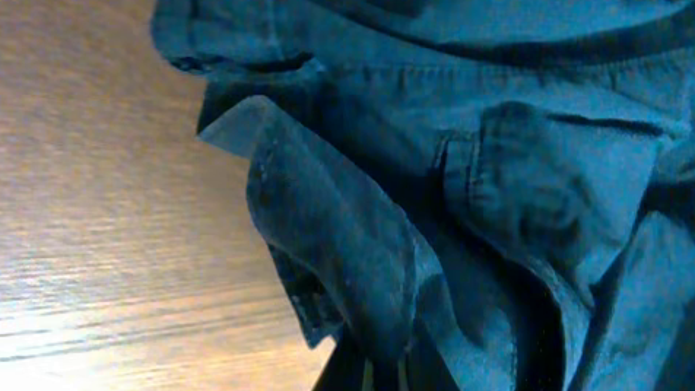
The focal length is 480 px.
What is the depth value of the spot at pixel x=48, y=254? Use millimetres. 208
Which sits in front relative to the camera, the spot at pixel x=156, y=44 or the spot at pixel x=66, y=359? spot at pixel x=156, y=44
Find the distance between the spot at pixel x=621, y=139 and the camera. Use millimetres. 221
